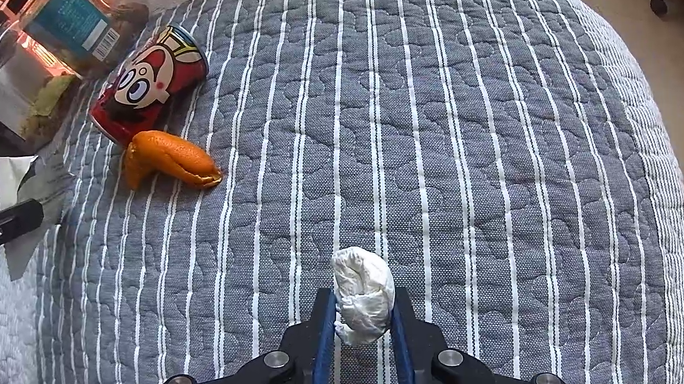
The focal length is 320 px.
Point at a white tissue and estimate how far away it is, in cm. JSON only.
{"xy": [365, 288], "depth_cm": 11.2}
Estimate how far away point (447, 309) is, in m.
0.143
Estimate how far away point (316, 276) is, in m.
0.154
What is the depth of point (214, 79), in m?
0.201
